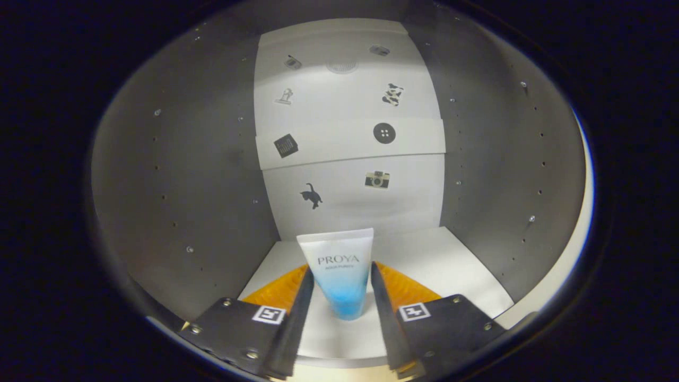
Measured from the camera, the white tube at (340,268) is 114 mm away.
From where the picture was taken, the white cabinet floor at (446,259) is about 234 mm away.
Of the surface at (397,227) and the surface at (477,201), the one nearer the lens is the surface at (477,201).
